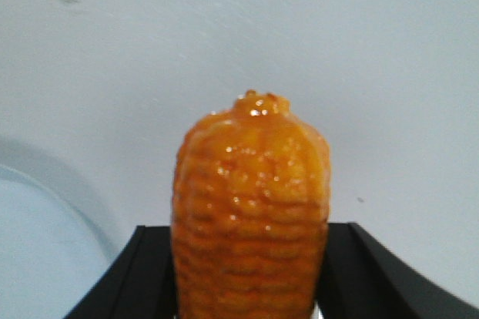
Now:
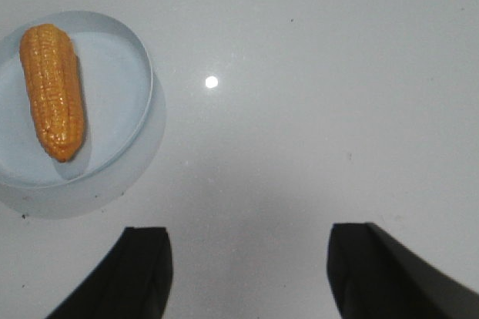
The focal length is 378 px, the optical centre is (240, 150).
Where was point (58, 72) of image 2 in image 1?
out of view
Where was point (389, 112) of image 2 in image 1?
out of view
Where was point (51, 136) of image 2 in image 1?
out of view
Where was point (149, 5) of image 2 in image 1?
[108, 127]
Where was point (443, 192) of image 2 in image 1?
out of view
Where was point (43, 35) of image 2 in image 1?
out of view
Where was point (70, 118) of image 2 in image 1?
out of view
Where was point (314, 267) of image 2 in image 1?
out of view
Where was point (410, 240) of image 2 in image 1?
out of view
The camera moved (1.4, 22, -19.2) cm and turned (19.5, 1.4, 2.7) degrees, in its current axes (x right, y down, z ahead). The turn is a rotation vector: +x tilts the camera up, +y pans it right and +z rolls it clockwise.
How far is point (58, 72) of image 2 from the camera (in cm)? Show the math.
Same point in image 1: out of view, so can't triangulate
Depth ≈ 33.7 cm
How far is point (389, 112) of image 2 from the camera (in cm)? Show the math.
Same point in image 1: out of view, so can't triangulate
Depth ≈ 34.0 cm
